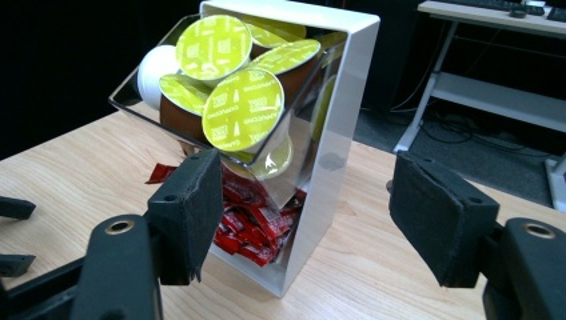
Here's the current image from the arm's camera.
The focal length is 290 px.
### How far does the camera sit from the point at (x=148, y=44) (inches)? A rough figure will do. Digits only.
52

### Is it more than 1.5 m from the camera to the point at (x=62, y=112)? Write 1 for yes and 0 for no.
0

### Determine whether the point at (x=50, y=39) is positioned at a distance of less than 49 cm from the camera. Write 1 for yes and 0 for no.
0

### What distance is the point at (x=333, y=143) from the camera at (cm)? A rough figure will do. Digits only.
25

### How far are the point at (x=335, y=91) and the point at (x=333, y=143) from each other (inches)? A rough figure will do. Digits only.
2

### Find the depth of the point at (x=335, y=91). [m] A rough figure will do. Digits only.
0.21

